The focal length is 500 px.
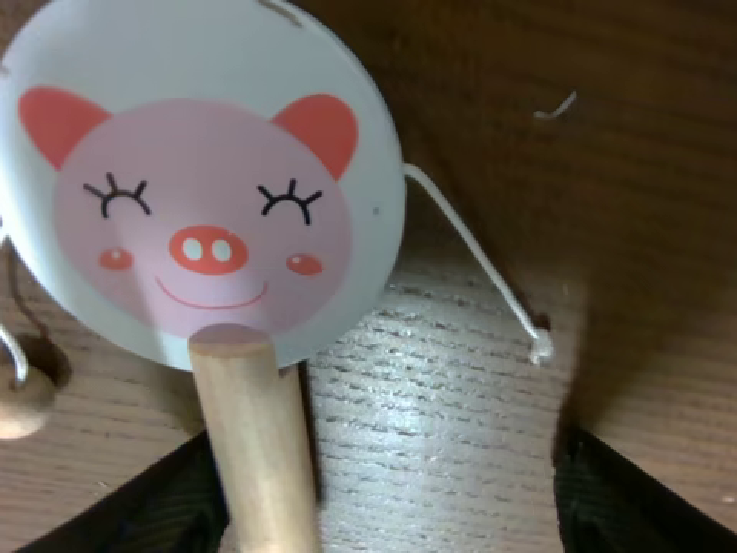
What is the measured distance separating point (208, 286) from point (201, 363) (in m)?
0.01

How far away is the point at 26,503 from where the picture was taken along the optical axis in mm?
108

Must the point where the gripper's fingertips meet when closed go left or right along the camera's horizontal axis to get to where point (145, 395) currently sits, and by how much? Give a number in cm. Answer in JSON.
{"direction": "left", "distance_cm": 4.3}

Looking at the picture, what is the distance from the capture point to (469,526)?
0.354 ft

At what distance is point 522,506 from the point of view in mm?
104

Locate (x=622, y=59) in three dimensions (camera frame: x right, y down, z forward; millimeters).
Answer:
(31, -27, 60)

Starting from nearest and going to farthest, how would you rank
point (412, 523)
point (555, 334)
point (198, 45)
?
1. point (198, 45)
2. point (555, 334)
3. point (412, 523)

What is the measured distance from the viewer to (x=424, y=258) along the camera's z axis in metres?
0.07

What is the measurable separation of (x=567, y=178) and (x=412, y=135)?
0.074 feet

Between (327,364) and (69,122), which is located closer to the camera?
(69,122)

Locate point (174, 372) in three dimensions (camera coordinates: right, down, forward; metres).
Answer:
(-0.034, 0.017, 0.088)

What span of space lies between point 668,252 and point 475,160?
3.4 cm

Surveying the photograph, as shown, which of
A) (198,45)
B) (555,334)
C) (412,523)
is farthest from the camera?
(412,523)

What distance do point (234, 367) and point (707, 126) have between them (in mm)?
71

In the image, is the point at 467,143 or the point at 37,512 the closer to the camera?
the point at 467,143

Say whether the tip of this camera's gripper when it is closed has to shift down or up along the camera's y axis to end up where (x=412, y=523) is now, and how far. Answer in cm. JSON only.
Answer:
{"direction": "down", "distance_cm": 2.0}

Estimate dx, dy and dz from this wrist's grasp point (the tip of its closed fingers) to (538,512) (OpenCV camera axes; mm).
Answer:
(34, 17, 10)

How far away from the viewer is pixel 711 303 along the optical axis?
77mm

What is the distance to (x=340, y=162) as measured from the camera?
0.187 feet

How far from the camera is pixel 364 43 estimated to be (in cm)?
6.0

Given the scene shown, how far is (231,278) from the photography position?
0.206ft

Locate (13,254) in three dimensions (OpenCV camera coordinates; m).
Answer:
(-0.054, -0.003, 0.077)

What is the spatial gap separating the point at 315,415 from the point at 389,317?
2.6cm

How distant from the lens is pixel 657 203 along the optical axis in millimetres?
69

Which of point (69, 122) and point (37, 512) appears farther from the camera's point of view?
point (37, 512)

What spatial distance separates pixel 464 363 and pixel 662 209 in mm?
39

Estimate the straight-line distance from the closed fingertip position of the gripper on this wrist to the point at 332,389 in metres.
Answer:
0.02
